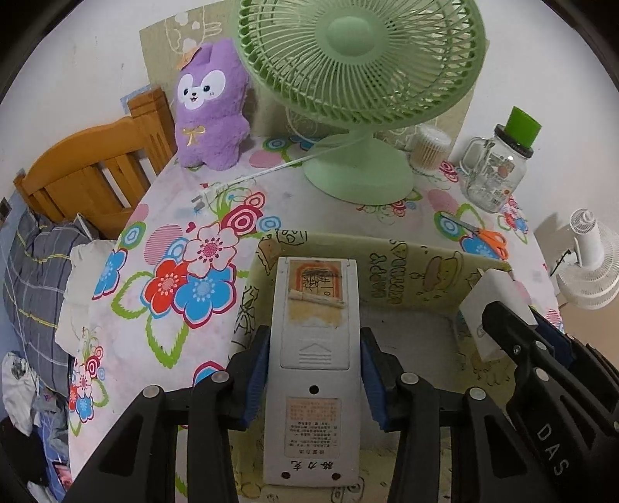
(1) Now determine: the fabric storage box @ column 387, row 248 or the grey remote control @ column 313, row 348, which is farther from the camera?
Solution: fabric storage box
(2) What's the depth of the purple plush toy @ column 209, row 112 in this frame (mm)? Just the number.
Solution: 263
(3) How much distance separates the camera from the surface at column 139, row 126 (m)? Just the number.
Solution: 0.307
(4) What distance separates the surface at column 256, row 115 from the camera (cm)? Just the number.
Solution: 35.8
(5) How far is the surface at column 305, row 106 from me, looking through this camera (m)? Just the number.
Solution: 0.188
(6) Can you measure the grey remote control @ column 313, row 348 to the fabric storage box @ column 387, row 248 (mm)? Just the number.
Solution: 83
